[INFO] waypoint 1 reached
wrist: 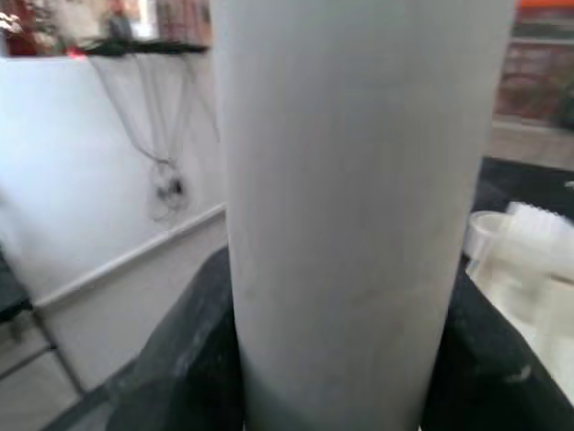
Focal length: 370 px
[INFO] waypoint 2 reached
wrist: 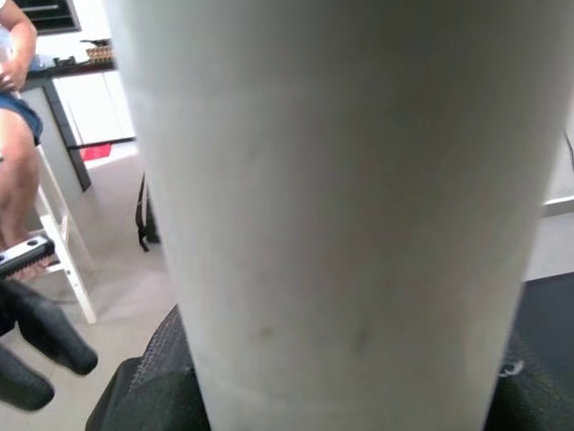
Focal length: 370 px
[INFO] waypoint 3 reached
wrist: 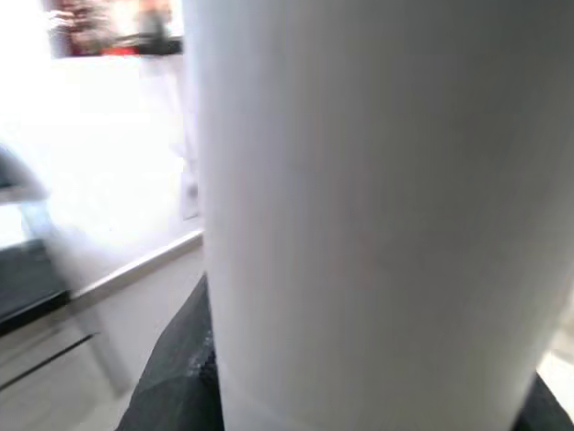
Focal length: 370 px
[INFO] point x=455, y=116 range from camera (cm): 4.1
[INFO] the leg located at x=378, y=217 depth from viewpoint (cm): 4.6
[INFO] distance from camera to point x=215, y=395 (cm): 6.5
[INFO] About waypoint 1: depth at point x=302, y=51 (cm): 4.5
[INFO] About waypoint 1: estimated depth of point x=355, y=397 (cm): 5.7
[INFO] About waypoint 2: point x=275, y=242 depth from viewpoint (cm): 5.2
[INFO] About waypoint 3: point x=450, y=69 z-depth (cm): 4.0
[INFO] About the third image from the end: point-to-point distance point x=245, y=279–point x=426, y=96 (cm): 3.5
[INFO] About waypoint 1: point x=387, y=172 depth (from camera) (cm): 4.8
